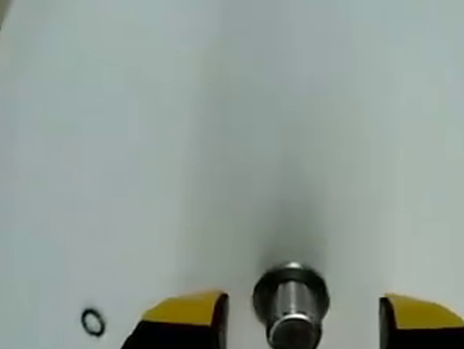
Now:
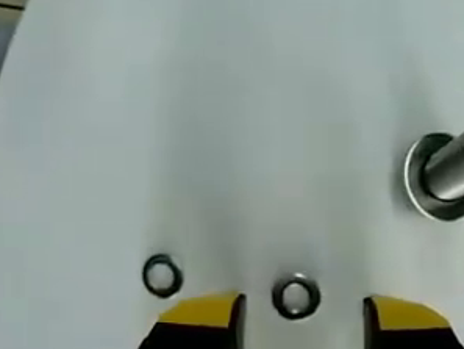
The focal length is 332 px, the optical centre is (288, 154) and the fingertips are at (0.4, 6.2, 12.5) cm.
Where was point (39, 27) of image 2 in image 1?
[10, 58]
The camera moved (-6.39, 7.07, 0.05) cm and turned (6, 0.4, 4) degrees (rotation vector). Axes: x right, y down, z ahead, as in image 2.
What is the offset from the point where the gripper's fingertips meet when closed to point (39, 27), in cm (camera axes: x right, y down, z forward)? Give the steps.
In image 1: (10, 58)
Lens distortion: too large to triangulate
Depth by eye ≈ 17.0 cm
Right of the camera ≈ -17.2 cm
Down from the camera ≈ -8.8 cm
From the fingertips = (right, down, depth) − fingertips = (-17.2, -8.8, 17.0) − (0.4, 6.2, 12.5) = (-17.6, -15.0, 4.5) cm
If I closed now, would that point be between the fingertips? no
